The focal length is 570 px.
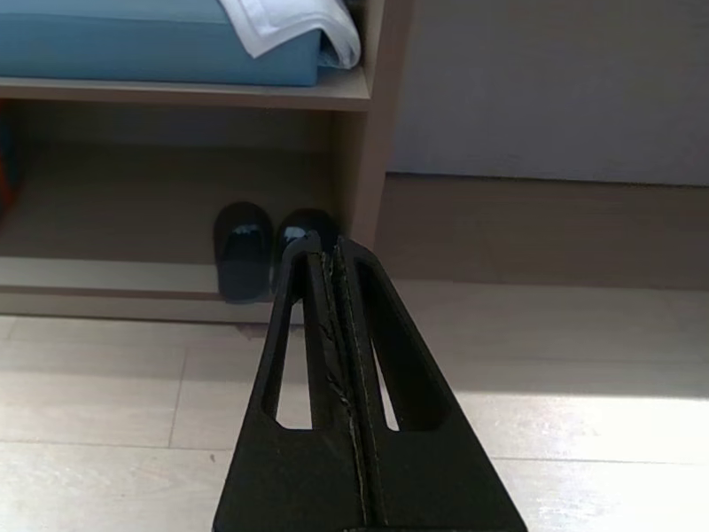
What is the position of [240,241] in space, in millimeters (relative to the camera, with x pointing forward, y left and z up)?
(1003, 208, 44)

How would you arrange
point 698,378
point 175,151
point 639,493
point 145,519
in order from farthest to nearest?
point 175,151 > point 698,378 > point 639,493 > point 145,519

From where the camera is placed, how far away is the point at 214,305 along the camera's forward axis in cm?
96.3

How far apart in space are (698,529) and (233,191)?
950 millimetres

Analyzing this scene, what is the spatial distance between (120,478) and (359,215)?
20.16 inches

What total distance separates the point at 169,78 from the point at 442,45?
2.277ft

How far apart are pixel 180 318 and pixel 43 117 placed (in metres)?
0.624

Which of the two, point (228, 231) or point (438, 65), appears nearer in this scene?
point (228, 231)

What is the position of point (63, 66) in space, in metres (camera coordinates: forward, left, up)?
(0.710, 0.386, 0.265)

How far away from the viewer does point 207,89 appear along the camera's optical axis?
73.9 centimetres

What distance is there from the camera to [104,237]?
1012mm

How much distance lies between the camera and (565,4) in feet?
3.976

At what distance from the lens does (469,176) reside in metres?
1.447

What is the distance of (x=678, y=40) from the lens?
1289 mm

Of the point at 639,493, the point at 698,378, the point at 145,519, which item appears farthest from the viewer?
the point at 698,378

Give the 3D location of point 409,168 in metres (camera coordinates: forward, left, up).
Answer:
(1.424, -0.128, 0.239)

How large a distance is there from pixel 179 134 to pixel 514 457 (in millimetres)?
961

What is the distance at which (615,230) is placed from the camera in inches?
52.90

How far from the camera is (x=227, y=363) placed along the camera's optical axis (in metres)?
0.931

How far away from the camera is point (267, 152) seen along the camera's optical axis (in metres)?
1.290

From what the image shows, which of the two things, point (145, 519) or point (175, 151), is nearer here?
point (145, 519)

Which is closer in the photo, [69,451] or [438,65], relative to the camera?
[69,451]

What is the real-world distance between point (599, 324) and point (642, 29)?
0.636 m
